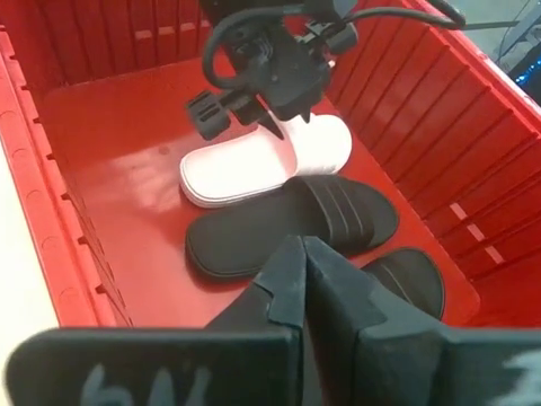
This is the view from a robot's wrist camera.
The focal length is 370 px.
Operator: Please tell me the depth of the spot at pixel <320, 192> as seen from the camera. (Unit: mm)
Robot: 417 mm
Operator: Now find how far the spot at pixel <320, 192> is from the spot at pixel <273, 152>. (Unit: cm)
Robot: 9.9 cm
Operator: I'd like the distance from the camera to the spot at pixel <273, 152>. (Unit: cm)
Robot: 48.1 cm
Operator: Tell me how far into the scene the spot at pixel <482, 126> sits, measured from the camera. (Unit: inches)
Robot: 15.6 in
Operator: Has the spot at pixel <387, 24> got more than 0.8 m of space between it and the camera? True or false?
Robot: false
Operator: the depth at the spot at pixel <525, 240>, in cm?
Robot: 40.3 cm
